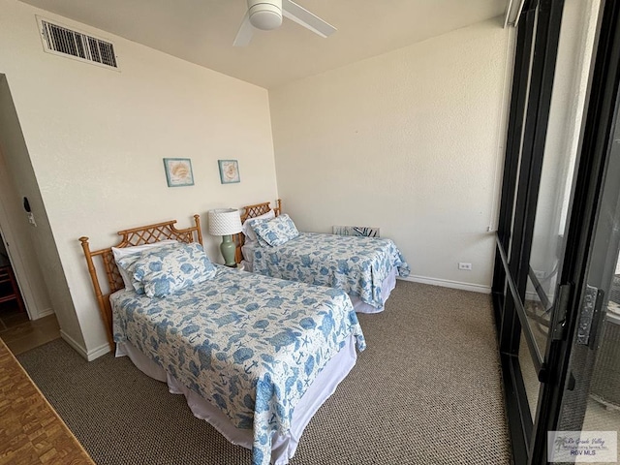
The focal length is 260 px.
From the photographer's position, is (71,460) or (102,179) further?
(102,179)

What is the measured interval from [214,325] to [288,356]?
55 cm

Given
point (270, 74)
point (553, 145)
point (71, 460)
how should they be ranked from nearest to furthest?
point (71, 460) < point (553, 145) < point (270, 74)

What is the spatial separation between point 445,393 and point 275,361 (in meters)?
1.23

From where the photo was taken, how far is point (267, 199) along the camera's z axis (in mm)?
3965

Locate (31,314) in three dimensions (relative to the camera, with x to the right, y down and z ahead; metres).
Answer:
(-3.17, 0.93, 2.91)

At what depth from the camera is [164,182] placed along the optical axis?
2.63m

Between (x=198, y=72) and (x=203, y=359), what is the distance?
2.96 m

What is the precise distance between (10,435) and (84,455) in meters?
0.30

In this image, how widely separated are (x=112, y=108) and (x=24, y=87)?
1.72 ft

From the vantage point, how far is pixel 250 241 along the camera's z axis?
135 inches

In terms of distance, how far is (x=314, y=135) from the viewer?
358 centimetres

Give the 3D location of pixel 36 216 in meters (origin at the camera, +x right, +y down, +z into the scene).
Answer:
(-2.27, -0.13, 2.13)

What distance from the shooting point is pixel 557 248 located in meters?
1.05

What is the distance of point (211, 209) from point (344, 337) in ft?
7.21

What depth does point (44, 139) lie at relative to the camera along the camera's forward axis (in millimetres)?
1909

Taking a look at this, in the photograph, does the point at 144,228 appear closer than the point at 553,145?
No

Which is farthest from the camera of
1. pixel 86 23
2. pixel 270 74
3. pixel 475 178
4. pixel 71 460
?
pixel 270 74

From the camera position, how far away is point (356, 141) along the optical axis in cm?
330

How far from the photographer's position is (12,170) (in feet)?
7.34

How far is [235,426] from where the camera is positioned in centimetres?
138

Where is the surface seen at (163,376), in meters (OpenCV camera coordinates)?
(-1.09, 1.07, 1.91)

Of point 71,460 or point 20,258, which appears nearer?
point 71,460
